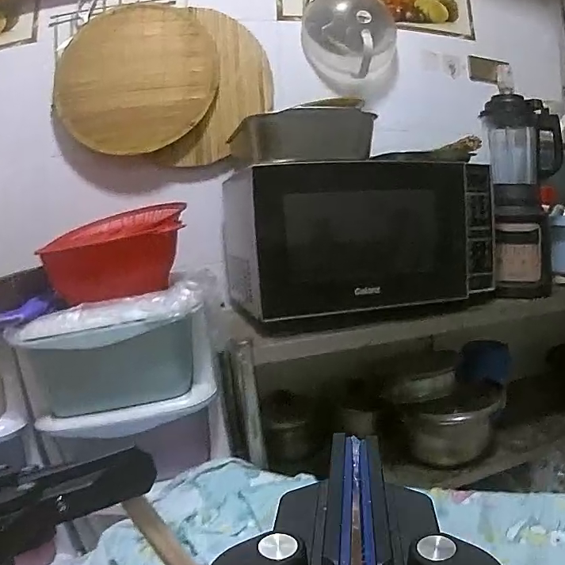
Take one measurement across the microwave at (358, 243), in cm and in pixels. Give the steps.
True size ≈ 25.7 cm
Edge pixels: (355, 161), (361, 311)
Size in pixels = √((361 - 355)² + (311 - 161)²) = 150 px
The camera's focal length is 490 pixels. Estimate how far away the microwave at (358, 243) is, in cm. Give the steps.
Depth = focal length · true size / size in pixels = 490 · 25.7 / 150 = 84.0 cm
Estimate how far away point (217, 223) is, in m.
1.071
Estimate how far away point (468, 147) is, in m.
0.879
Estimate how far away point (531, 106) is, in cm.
92.5
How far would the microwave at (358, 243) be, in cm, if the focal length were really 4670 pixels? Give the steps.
Depth = focal length · true size / size in pixels = 4670 · 25.7 / 150 = 800.1 cm
